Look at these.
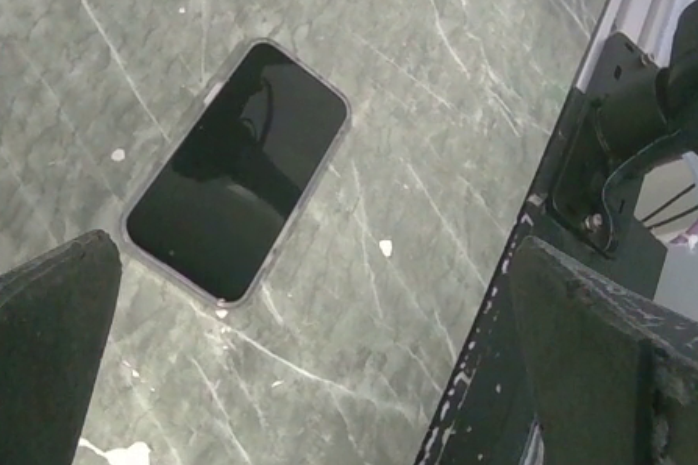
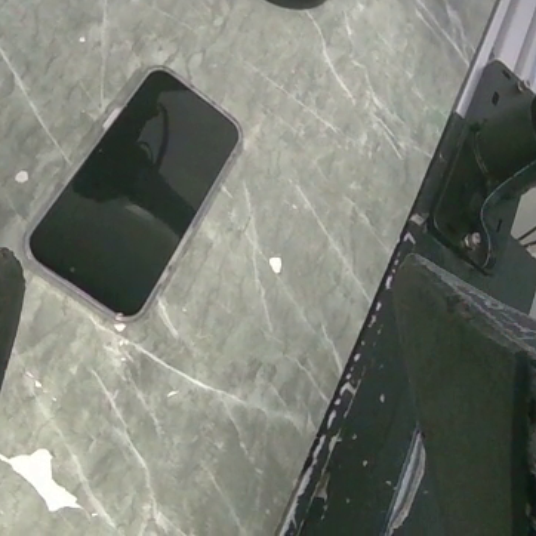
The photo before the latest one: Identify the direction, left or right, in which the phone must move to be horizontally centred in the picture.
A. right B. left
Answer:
A
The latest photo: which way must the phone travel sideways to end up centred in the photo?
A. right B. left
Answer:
A
